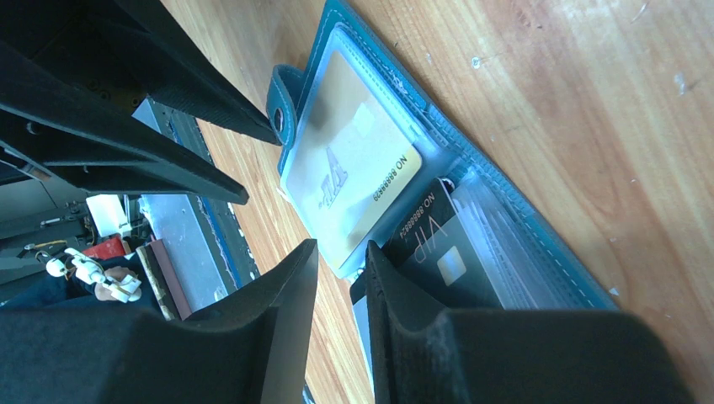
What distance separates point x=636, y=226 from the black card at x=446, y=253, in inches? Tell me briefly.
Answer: Point x=636, y=226 and the black card at x=446, y=253 are 1.8in apart.
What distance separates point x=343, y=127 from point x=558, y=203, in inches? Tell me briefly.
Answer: Point x=343, y=127 and point x=558, y=203 are 3.0in apart.
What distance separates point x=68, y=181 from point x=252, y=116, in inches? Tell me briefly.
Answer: Point x=68, y=181 and point x=252, y=116 are 3.4in apart.
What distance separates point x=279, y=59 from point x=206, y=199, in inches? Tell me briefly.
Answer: Point x=279, y=59 and point x=206, y=199 are 8.8in apart.
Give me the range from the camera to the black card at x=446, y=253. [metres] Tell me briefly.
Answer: The black card at x=446, y=253 is at a depth of 0.108m.
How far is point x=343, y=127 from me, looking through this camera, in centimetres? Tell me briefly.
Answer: In camera coordinates, point x=343, y=127 has a depth of 13.7cm.
